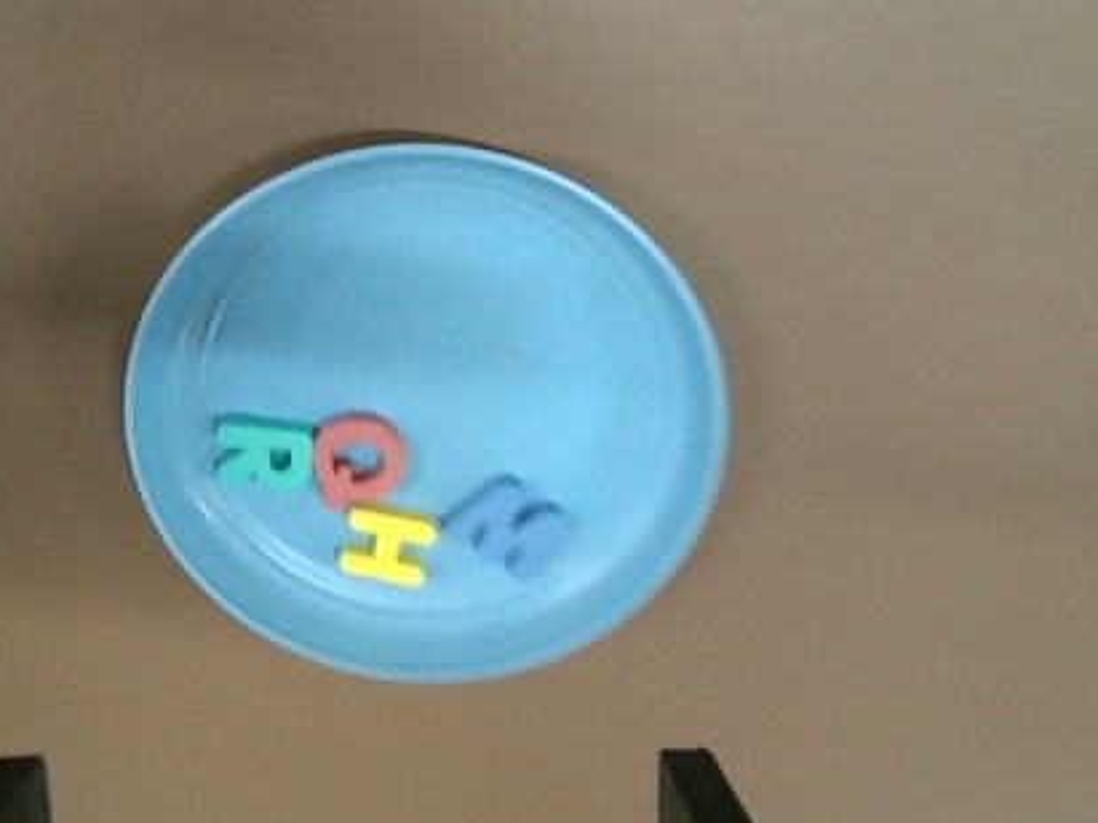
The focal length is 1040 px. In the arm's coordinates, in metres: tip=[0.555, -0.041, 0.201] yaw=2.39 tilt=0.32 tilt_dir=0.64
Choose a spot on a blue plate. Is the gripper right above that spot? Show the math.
Blue plate: at (447, 292)
Spot straight below the gripper: (421, 319)
Offset right in the image ≈ 0.009 m
Offset up in the image ≈ 0.010 m
Image right, in the arm's axes = (cos(yaw), sin(yaw)) = (cos(2.39), sin(2.39)) = (-0.731, 0.683)
Image up, in the arm's axes = (-sin(yaw), cos(yaw)) = (-0.683, -0.731)
Move = offset right · image right + offset up · image up = 0.009 · (-0.731, 0.683) + 0.010 · (-0.683, -0.731) = (-0.013, -0.001) m
Target = tip + move = (0.555, -0.041) + (-0.013, -0.001) = (0.542, -0.042) m
Length of the move = √((-0.013)² + (-0.001)²) = 0.013 m
Lined up (within 0.02 m)? 0.013 < 0.02, so yes
